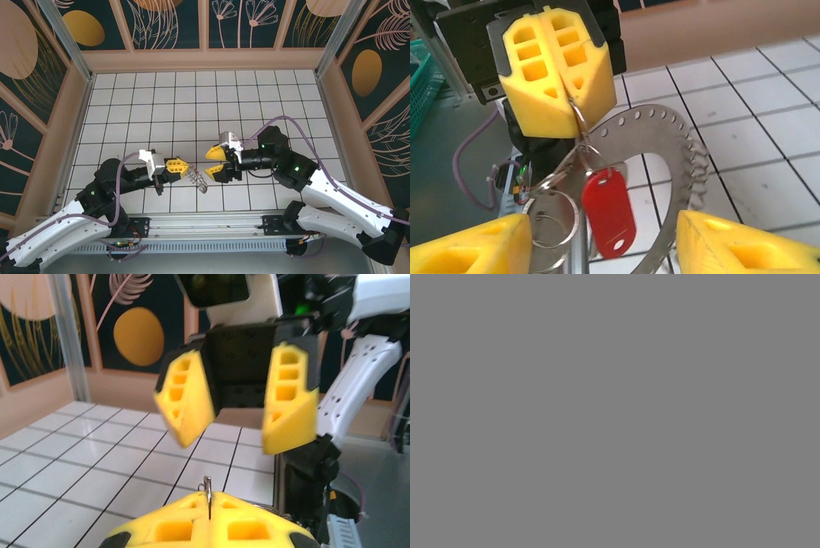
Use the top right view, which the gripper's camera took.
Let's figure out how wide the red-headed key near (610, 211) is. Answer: About 0.019 metres.
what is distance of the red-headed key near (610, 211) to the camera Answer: Roughly 0.126 metres from the viewpoint.
